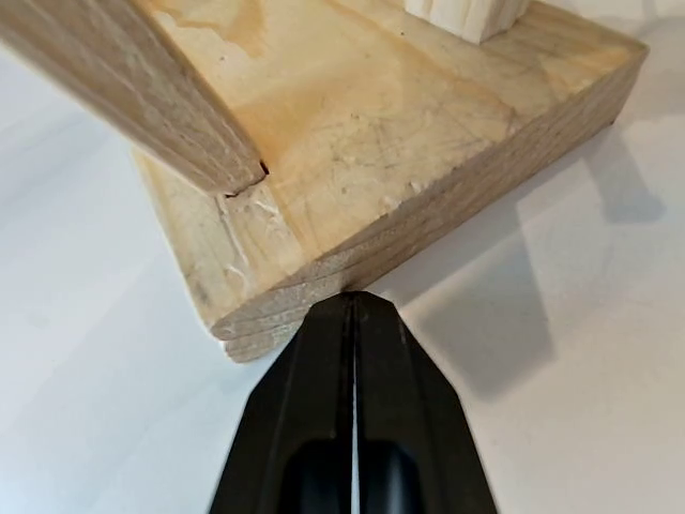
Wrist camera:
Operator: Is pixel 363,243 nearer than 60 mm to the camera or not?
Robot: No.
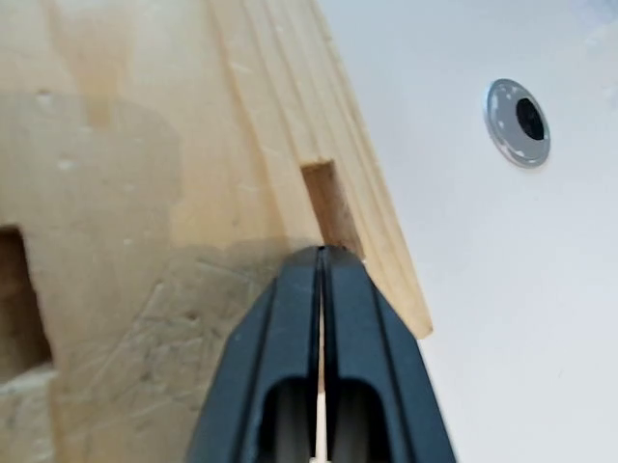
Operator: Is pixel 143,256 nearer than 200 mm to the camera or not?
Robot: Yes.
